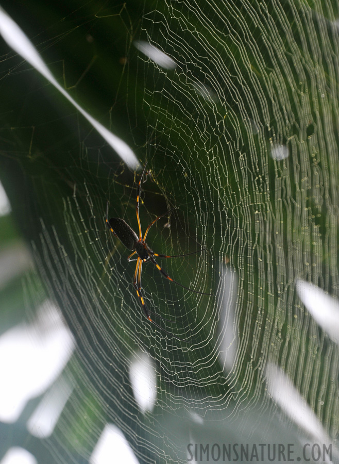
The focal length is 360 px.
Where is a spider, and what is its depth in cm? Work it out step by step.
Pixel: (142, 252)
Endpoints: (144, 165), (176, 338)
Size in the image = √((176 − 144)² + (338 − 165)²) = 176 px
Actual size ≈ 11.0 cm
Distance = focal length × actual size ÷ size in the image = 360 × 11.0 ÷ 176 = 22.5 cm
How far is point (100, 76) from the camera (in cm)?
17.8
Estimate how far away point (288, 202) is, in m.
0.149
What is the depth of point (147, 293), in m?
0.230
